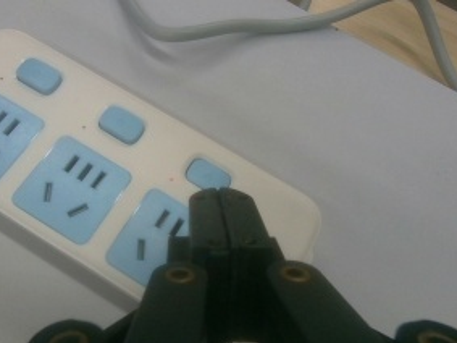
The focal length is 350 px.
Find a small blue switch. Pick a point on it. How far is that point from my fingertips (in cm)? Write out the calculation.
Where the fingertips would meet: at (214, 214), depth: about 11.2 cm
Small blue switch: at (41, 76), depth: about 14.7 cm
Forward = object depth - fingertip depth = 14.7 - 11.2 = 3.5 cm
Right of the fingertips: about -7.0 cm
Down from the fingertips: about -5.6 cm
Distance = sqrt(forward^2 + right^2 + down^2) = sqrt(3.5^2 + (-7.0)^2 + (-5.6)^2) = 9.6 cm
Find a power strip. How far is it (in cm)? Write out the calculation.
Position in the image: (65, 151)
Edge pixels: (68, 254), (153, 107)
Apparent size = sqrt((153 - 68)^2 + (254 - 107)^2) = 170 px
Actual size: about 6.9 cm
Distance from the camera = focal length * actual size / apparent size = 350 * 6.9 / 170 = 14.2 cm
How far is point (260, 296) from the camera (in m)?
0.076
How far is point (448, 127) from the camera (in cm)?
20.3
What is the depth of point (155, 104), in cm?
18.4
